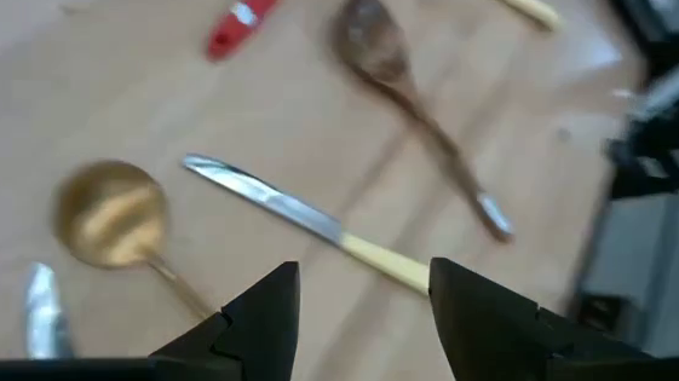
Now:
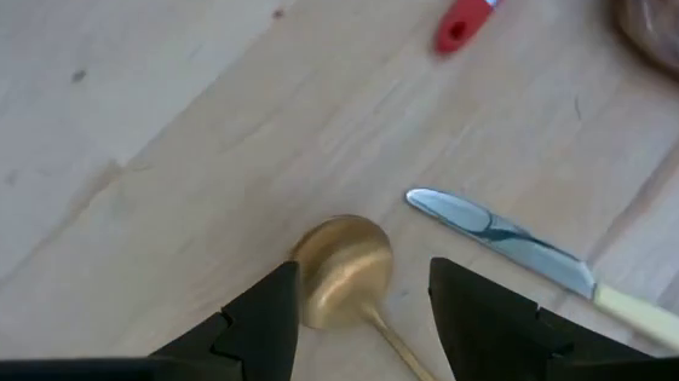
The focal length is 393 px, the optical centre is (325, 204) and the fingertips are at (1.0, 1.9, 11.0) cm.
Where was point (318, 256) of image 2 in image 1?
[93, 201]
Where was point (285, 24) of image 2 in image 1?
[75, 18]
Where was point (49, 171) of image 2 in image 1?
out of view
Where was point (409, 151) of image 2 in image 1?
[185, 127]
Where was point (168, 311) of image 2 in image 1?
out of view
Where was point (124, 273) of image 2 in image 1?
out of view
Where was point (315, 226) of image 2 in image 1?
[89, 173]
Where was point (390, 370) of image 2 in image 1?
[170, 309]
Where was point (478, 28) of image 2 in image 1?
[240, 41]
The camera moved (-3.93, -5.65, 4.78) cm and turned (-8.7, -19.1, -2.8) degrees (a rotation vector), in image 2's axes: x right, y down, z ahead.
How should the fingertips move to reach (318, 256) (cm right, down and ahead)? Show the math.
Match in image 1: (93, 201)
Lens distortion: small
With the camera's turn undone = (93, 201) rotated by (8.7, 19.1, 2.8) degrees = (245, 137)
Parallax in y = 137 − 256 = -119 px
Pixels from centre = 137 − 204 = -67 px
Depth = (focal length × move down − pixels from centre × move ahead) ÷ parallax = (393 × (-5.65) − (-67) × 4.78) ÷ (-119) = (-2220.45 − (-320.26)) ÷ (-119) = -1900.19 ÷ (-119) = 16.0 cm
Right of the camera = (x − centre x) × depth ÷ focal length = (318 − 325) × 16.0 ÷ 393 = -0.3 cm
Down from the camera = (y − centre y) × depth ÷ focal length = (256 − 204) × 16.0 ÷ 393 = 2.1 cm
Offset = (right, down, depth) − fingertips = (-0.3, 2.1, 16.0) − (1.0, 1.9, 11.0) = (-1.3, 0.2, 5.0) cm
Between the fingers? no
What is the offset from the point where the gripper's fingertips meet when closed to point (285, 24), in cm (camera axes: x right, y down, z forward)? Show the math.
Match in image 1: (75, 18)
Lens distortion: small
With the camera's turn undone = (75, 18) rotated by (8.7, 19.1, 2.8) degrees = (229, -37)
Parallax in y = -37 − 24 = -61 px
Pixels from centre = -37 − 204 = -241 px
Depth = (focal length × move down − pixels from centre × move ahead) ÷ parallax = (393 × (-5.65) − (-241) × 4.78) ÷ (-61) = (-2220.45 − (-1151.98)) ÷ (-61) = -1068.47 ÷ (-61) = 17.5 cm
Right of the camera = (x − centre x) × depth ÷ focal length = (285 − 325) × 17.5 ÷ 393 = -1.8 cm
Down from the camera = (y − centre y) × depth ÷ focal length = (24 − 204) × 17.5 ÷ 393 = -8.0 cm
Offset = (right, down, depth) − fingertips = (-1.8, -8.0, 17.5) − (1.0, 1.9, 11.0) = (-2.8, -9.9, 6.5) cm
Between the fingers? no
